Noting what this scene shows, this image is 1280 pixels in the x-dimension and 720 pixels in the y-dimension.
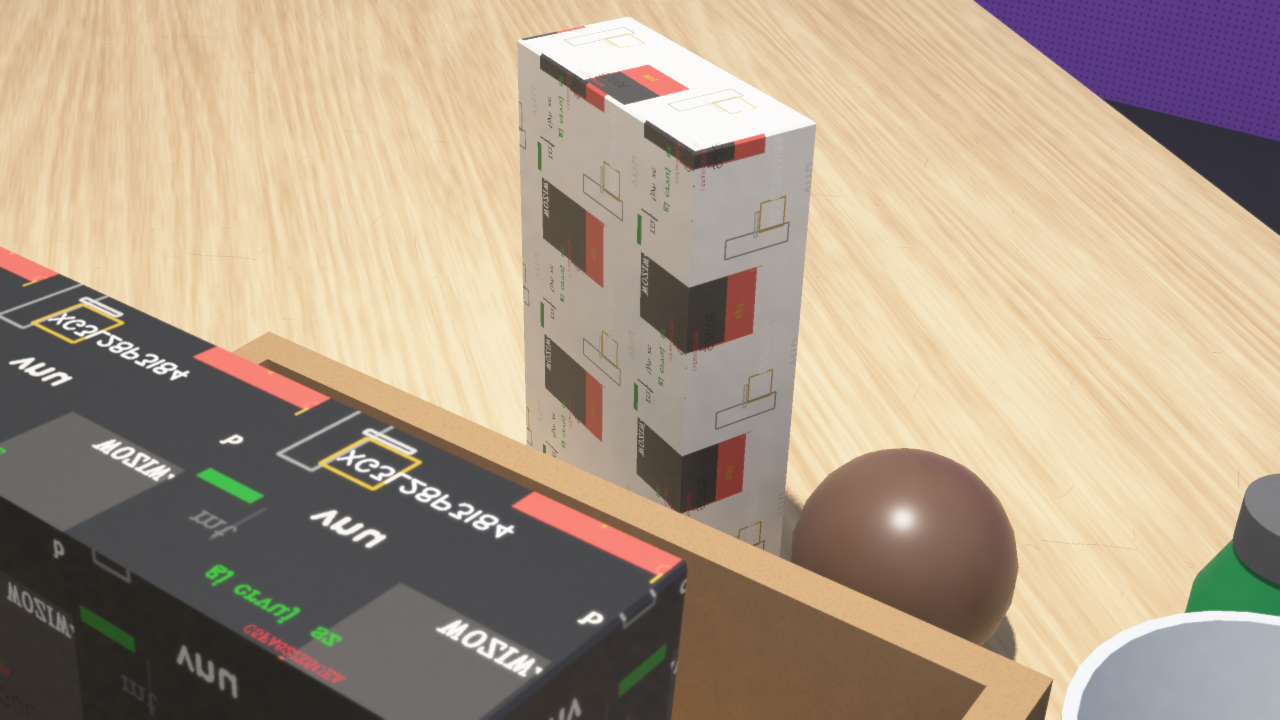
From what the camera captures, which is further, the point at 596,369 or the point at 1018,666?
the point at 596,369

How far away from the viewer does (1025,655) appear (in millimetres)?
484

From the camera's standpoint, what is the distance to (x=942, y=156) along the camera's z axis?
0.790 meters

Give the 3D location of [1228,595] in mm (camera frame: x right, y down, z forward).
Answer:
(144, 58, 387)

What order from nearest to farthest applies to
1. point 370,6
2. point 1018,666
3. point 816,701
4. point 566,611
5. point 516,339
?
point 566,611
point 1018,666
point 816,701
point 516,339
point 370,6

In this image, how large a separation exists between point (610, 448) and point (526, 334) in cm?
5.5

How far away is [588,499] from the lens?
423 mm

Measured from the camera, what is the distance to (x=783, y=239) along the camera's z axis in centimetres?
43.5

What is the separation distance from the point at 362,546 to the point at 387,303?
0.423 m

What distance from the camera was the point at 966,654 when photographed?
0.374 m

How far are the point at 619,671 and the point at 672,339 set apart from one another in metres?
0.210

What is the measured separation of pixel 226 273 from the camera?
676mm

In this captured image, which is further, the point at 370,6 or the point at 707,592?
the point at 370,6

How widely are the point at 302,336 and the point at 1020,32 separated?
2715 mm

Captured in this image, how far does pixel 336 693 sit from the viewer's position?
0.695 ft

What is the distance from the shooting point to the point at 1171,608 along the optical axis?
503 millimetres

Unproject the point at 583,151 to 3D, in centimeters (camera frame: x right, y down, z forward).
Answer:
(-1.6, -6.0, 45.2)
